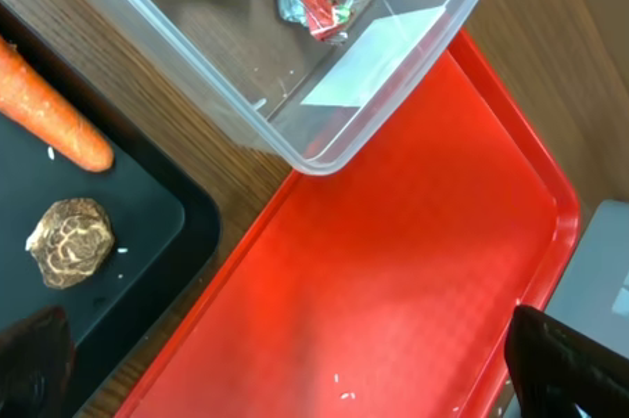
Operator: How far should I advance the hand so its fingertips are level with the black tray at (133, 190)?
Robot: Measured along the approach axis, the fingertips are short of the black tray at (133, 190) by 15.6 centimeters.
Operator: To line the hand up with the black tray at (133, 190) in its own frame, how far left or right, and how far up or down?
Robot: To center the black tray at (133, 190) on the tool axis, the gripper moves 9.1 centimeters to the left and 5.2 centimeters down.
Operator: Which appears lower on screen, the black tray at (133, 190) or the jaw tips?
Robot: In the picture, the jaw tips appear lower than the black tray at (133, 190).
